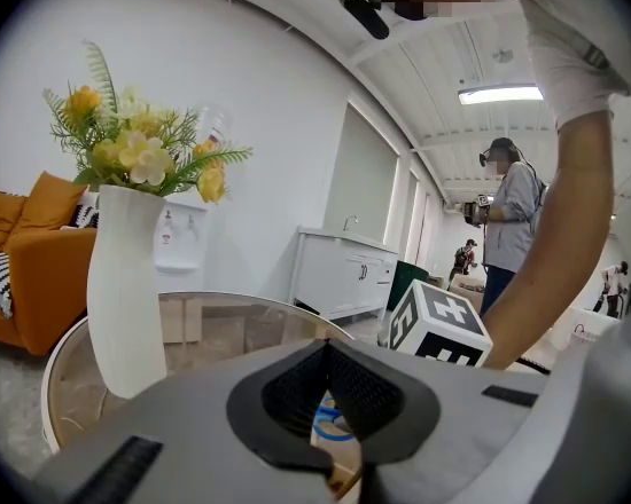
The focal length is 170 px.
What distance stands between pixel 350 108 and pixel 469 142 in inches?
77.66

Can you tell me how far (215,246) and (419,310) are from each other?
127.5 cm

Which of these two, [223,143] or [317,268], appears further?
[317,268]

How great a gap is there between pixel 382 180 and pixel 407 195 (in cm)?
106.0

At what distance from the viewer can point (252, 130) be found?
3.705 feet

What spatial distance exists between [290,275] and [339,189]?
109.1 centimetres

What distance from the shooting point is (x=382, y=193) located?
8.106ft

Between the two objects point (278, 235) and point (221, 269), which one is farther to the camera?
point (278, 235)

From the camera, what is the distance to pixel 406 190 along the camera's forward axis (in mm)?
2871

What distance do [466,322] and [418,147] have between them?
3462 mm

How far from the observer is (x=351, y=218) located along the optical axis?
200.7 cm

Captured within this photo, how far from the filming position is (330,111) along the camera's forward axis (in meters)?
1.540

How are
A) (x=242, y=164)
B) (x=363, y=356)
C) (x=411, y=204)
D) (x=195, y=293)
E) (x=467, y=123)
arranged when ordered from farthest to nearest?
(x=411, y=204)
(x=467, y=123)
(x=242, y=164)
(x=195, y=293)
(x=363, y=356)

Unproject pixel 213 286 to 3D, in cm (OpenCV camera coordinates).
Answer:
(-73.4, 25.2, 114.9)

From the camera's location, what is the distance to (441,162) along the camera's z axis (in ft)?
9.484

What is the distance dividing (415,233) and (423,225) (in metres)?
0.473

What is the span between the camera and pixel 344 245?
3.965 feet

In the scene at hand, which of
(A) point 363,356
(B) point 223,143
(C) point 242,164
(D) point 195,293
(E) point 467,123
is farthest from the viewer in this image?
(E) point 467,123

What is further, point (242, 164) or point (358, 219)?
point (358, 219)

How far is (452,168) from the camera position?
295.3 cm

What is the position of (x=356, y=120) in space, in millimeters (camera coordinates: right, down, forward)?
(511, -1717, 1894)

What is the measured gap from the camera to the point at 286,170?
4.490 feet

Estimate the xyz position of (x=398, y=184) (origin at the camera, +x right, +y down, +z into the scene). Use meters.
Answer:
(1.433, -1.172, 2.695)
